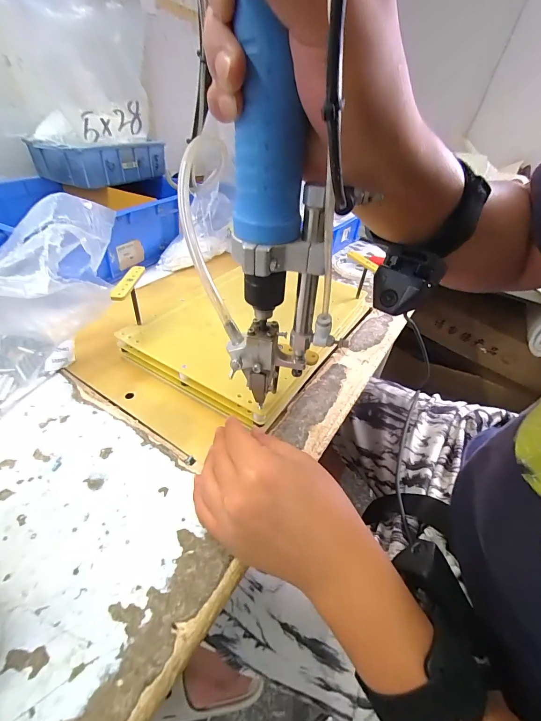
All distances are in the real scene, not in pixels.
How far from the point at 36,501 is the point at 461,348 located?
107.3 centimetres

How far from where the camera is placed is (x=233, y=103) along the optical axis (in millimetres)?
141

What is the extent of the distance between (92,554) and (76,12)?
0.618m

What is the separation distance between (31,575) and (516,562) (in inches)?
13.47

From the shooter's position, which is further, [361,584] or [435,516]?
[435,516]

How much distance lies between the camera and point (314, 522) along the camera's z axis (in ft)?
0.641

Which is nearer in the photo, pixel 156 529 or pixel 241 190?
pixel 241 190

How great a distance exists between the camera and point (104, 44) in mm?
463

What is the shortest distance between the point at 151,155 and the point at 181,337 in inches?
17.53

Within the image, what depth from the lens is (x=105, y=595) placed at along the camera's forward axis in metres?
0.201

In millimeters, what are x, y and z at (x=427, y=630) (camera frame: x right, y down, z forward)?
(89, 154, 184)

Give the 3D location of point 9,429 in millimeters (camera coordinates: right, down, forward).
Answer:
(-232, 62, 285)

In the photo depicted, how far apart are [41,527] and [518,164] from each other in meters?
1.552

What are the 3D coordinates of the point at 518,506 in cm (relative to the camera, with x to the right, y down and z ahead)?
(19.8, 11.6, 25.6)

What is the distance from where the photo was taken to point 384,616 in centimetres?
18.4

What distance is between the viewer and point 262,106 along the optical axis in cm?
14.0

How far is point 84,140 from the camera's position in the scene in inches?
19.66

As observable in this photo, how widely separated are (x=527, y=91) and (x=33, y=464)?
5.390 feet

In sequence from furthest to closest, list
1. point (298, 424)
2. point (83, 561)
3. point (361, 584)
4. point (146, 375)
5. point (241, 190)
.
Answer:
point (146, 375), point (298, 424), point (83, 561), point (361, 584), point (241, 190)

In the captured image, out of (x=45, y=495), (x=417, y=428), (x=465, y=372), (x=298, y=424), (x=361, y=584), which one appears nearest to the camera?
(x=361, y=584)

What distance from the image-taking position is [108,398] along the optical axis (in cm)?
32.8

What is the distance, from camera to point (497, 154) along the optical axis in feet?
3.667

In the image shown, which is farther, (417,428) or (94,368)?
(417,428)
